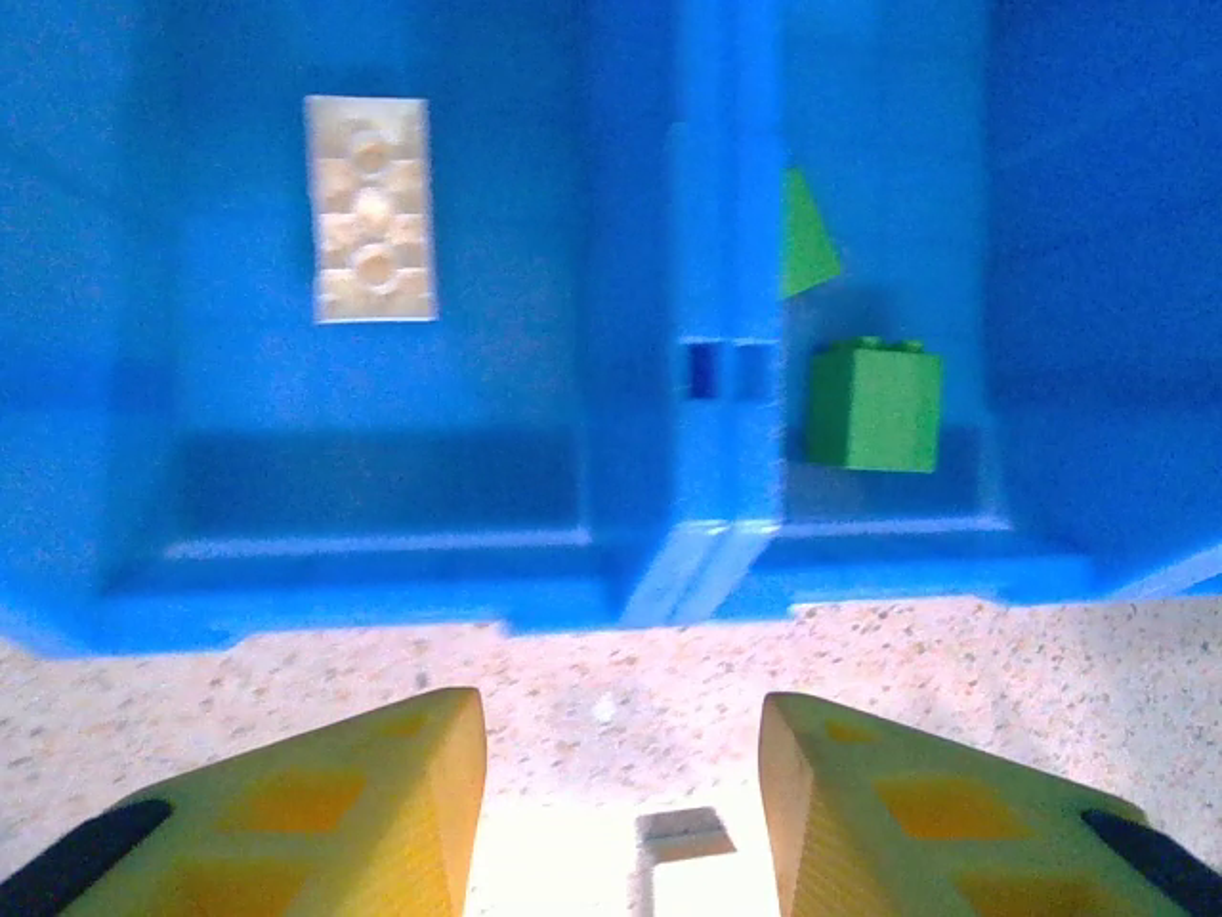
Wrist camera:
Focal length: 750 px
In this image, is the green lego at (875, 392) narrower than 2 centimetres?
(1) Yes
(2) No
(2)
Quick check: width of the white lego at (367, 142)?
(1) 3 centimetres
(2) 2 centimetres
(1)
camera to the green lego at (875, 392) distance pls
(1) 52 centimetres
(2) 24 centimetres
(2)
